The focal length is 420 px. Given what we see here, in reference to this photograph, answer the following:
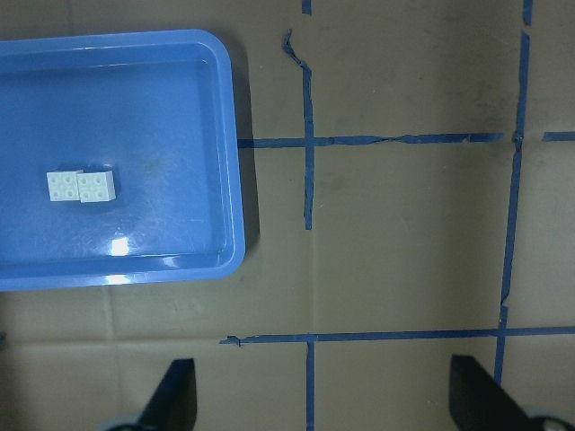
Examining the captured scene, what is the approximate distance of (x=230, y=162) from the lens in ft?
1.45

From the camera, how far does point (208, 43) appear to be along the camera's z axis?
0.42 m

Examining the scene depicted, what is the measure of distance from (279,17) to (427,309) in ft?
1.24

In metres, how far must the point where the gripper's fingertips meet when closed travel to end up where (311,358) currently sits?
0.38

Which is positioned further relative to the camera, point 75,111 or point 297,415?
point 297,415

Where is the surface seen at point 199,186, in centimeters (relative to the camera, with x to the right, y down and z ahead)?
(-10.2, -3.4, 47.9)

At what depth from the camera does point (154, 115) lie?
46.3cm

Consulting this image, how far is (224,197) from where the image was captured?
47.2cm

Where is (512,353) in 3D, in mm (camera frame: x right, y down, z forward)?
(281, 174, 524)

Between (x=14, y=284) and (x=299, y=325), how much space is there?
0.33 metres

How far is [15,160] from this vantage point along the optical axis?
1.550 feet

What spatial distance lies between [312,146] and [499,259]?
26.2 centimetres

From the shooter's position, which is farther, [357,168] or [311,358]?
[311,358]

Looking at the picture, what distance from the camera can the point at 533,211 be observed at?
1.598ft

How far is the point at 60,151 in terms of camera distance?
471 millimetres

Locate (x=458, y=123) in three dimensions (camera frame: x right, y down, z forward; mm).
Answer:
(189, -103, 466)

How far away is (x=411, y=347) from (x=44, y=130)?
0.50 metres

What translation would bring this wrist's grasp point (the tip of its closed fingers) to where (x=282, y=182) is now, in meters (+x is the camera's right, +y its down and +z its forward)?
(-0.020, -0.095, 0.319)

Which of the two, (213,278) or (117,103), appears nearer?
(117,103)

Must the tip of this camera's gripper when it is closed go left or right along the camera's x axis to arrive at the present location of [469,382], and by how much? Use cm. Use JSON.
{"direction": "right", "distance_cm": 4.4}

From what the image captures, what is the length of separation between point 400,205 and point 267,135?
173 mm

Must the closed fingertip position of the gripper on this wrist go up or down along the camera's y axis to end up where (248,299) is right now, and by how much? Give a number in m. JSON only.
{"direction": "down", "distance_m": 0.044}

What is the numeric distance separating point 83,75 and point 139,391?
38.7 cm

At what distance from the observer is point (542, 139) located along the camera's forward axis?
0.47 metres

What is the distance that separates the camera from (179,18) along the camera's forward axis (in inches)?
17.45
